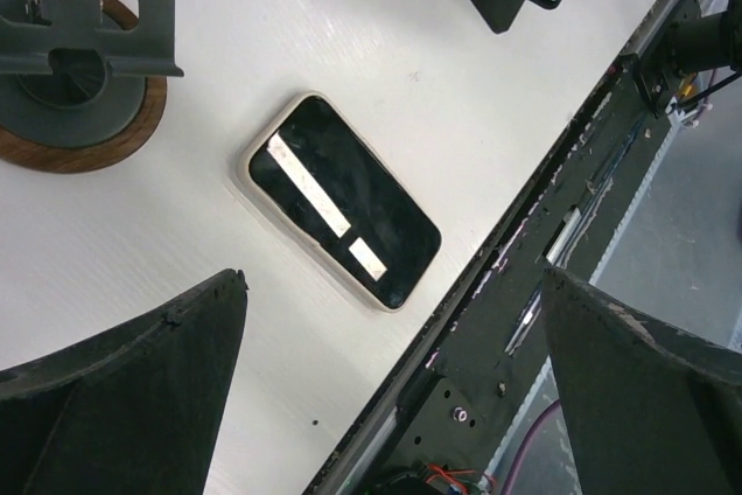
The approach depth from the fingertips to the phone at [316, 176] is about 135 mm.
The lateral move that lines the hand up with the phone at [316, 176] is 47 mm left.
